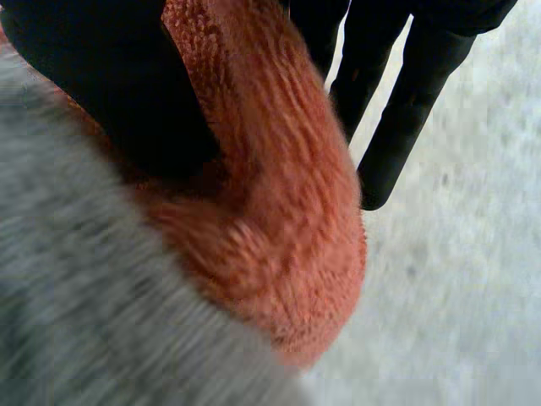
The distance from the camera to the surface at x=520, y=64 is 0.515 metres.
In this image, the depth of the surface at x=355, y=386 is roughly 0.412 metres.
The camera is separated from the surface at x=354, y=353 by 0.422 metres.
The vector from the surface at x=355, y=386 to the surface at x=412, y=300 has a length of 0.131 metres.
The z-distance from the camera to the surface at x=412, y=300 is 0.434 metres.
